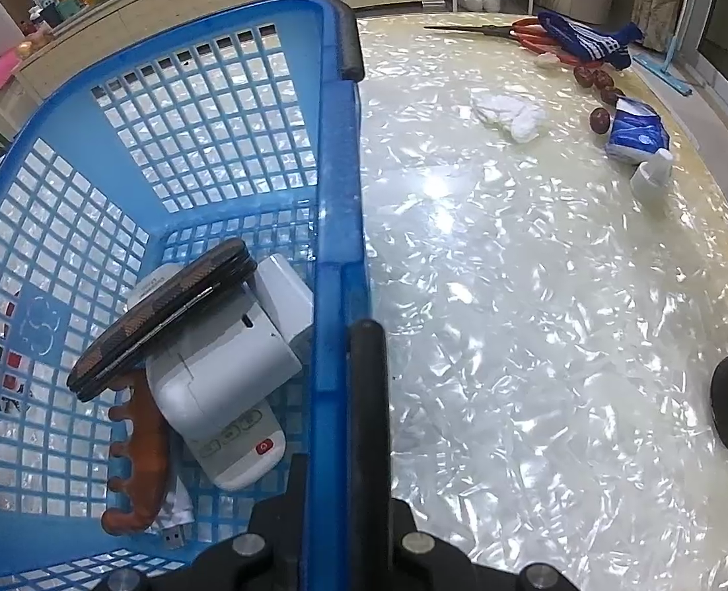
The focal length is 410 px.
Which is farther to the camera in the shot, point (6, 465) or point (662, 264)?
point (662, 264)

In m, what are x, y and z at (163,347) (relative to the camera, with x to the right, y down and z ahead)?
(-0.085, 0.020, 0.157)

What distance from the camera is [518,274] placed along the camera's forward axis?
0.222 meters

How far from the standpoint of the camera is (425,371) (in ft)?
0.662

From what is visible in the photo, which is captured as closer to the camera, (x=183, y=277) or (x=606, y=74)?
(x=183, y=277)

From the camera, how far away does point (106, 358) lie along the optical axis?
0.473 feet

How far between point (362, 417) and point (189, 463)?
6.32 inches

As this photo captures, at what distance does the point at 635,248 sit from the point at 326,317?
9.57 inches

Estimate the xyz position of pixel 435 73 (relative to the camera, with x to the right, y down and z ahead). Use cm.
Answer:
(6.7, -20.1, 32.3)

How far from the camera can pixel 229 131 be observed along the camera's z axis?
0.208m

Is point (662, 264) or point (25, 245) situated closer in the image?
point (25, 245)

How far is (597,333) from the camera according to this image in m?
0.201

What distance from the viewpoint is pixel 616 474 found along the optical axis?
6.51 inches

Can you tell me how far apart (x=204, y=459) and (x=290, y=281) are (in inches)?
3.53

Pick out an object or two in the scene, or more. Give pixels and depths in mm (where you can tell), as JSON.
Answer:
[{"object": "blue sock", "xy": [587, 40]}, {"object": "white cloth", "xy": [511, 112], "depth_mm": 275}, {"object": "blue plastic basket", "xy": [343, 189], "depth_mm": 86}, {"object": "blue packet", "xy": [637, 135], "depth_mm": 240}, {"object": "checkered wallet", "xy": [163, 321], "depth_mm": 150}]

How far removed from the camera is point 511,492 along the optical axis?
16.9cm

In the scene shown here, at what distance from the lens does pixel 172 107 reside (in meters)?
0.191

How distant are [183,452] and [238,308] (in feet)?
0.280
